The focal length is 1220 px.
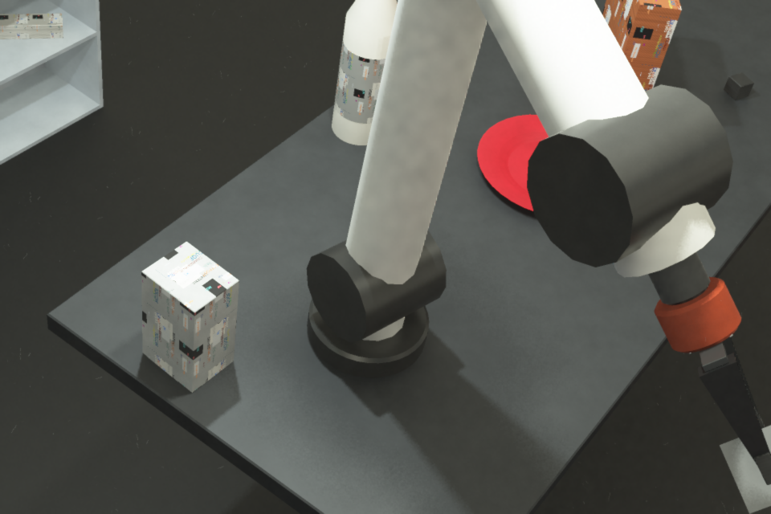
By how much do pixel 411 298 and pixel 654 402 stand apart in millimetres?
1207

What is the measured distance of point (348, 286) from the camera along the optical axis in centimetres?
133.9

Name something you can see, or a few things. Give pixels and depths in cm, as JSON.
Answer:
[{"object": "box", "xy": [189, 316], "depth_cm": 128.8}]

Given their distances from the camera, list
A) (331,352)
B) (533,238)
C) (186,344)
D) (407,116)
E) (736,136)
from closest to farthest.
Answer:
1. (407,116)
2. (186,344)
3. (331,352)
4. (533,238)
5. (736,136)

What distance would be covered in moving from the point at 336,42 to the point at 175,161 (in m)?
0.624

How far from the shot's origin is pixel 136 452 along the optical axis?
219.7cm

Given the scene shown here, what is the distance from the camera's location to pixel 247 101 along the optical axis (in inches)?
115.04

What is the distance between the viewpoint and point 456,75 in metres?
1.132

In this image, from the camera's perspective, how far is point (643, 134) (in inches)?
36.14

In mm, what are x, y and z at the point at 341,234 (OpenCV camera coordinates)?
(-57, -30, 1584)

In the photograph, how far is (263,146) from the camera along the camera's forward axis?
9.242 feet

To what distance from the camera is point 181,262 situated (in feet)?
4.340

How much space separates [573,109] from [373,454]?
0.549m

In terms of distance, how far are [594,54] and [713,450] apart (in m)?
1.597

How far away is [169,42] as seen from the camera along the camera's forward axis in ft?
9.980

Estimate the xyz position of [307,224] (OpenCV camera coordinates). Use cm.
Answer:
(-10.2, -4.2, 158.8)

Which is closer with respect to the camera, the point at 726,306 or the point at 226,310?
the point at 726,306

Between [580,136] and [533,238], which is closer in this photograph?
[580,136]
